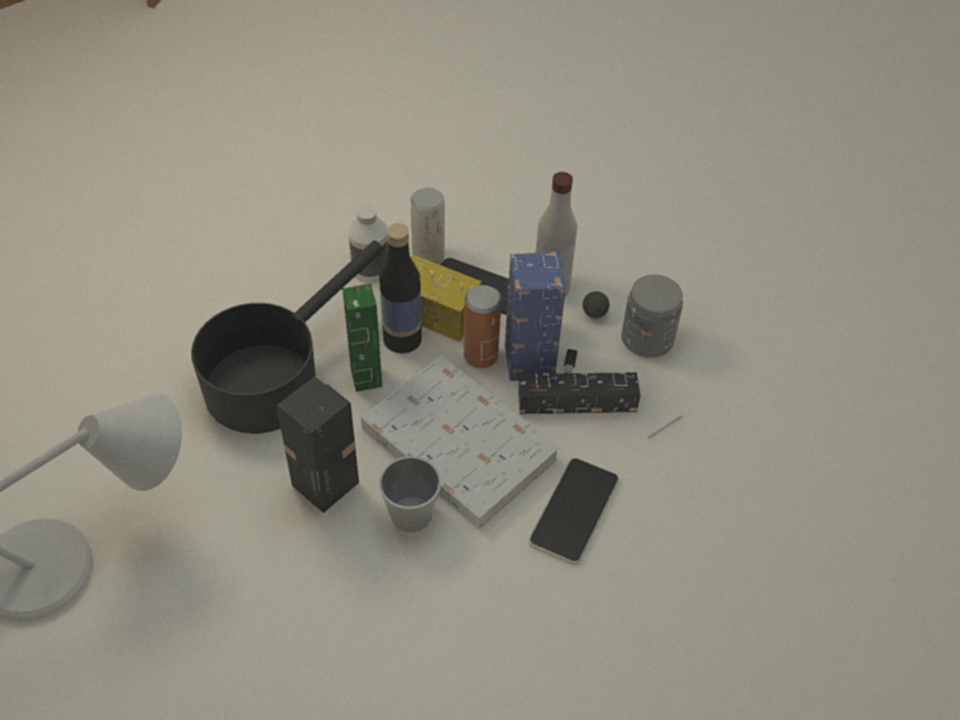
1. Is the separation between the jar seen at [652, 316] and the camera under 3 ft? Answer yes or no.
No
2. How far do you reckon the ball seen at [596, 304] is from the spot at pixel [196, 275], in feet?
2.1 ft
3. Please give distance of the spot at pixel [79, 381] from the phone seen at [574, 511]. In feet, please.
2.5 ft
